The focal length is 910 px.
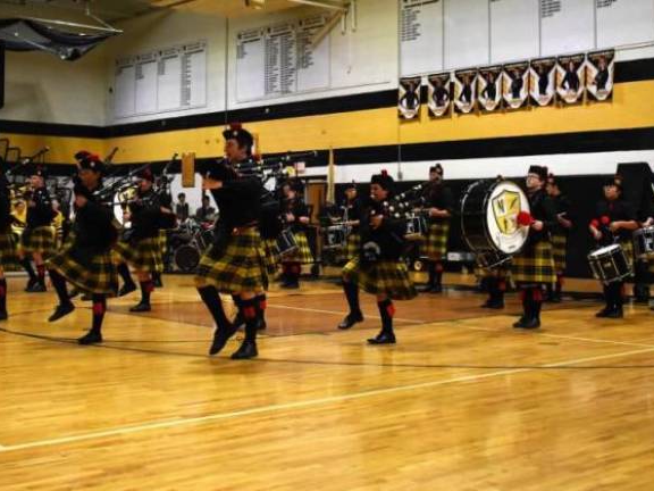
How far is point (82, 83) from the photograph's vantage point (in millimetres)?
21236

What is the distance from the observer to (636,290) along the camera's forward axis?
1041 cm

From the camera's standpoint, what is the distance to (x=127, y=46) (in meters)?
21.0

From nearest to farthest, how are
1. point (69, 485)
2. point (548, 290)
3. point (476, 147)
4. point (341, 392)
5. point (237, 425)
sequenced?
point (69, 485) → point (237, 425) → point (341, 392) → point (548, 290) → point (476, 147)

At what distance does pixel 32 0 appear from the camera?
19457 mm

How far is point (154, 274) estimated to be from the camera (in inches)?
419

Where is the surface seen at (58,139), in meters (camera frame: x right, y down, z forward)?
(-6.25, -2.47, 20.89)

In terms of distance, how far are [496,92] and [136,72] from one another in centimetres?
1002

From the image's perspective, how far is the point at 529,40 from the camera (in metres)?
13.1

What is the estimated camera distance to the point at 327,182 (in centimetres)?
1598

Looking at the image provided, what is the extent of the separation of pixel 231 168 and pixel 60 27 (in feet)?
44.7

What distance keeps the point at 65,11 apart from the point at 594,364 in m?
17.5

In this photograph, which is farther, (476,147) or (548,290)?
(476,147)

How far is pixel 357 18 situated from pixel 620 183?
7641mm

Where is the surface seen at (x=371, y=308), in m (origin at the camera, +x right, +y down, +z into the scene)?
(0.46, 0.64, 9.30)

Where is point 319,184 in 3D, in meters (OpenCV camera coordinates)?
(-0.13, -1.06, 15.86)

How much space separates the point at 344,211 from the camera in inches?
509

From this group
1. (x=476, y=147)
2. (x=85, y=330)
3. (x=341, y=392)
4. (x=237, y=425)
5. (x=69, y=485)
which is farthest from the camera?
(x=476, y=147)

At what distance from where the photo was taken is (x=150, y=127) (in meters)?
20.2

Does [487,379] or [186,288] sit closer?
[487,379]

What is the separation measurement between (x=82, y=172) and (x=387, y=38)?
9.43 m

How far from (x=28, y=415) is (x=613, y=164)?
984 centimetres

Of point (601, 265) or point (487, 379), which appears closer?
point (487, 379)
